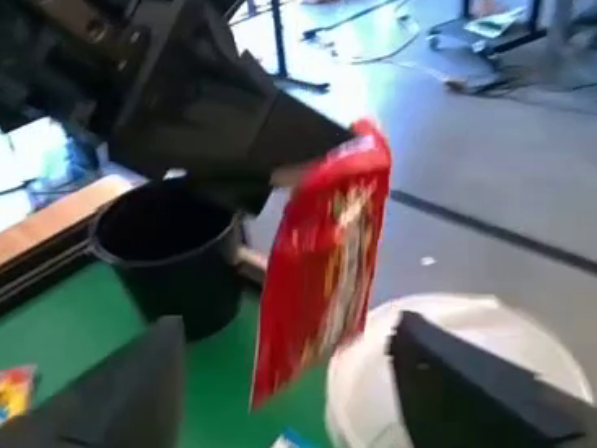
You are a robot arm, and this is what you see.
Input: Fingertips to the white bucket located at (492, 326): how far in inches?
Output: 11.7
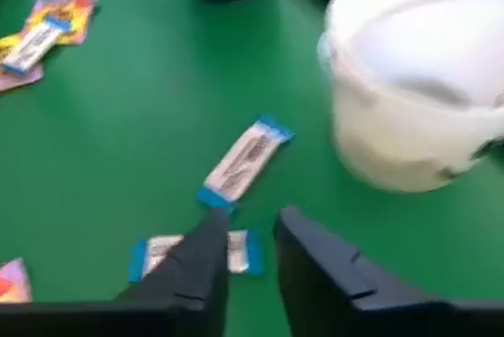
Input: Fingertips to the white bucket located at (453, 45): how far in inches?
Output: 10.8
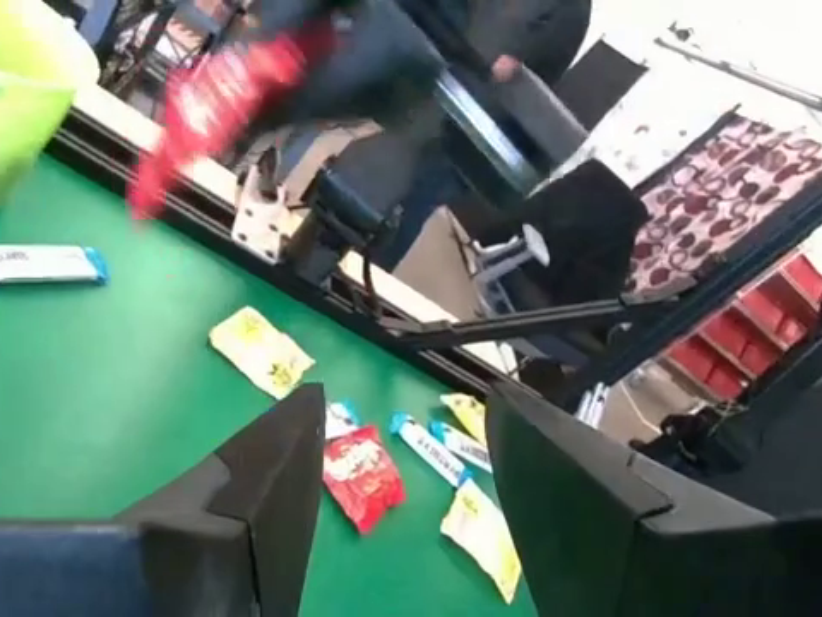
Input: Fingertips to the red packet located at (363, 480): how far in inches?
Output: 13.0
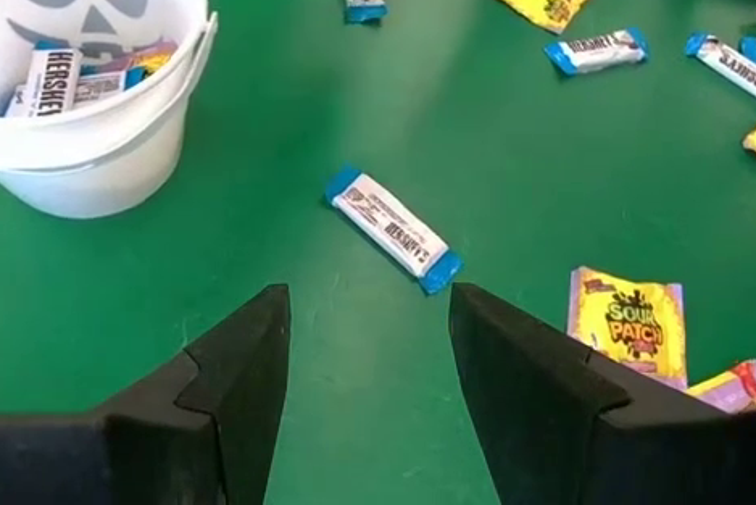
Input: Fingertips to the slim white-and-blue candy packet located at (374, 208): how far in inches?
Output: 8.6
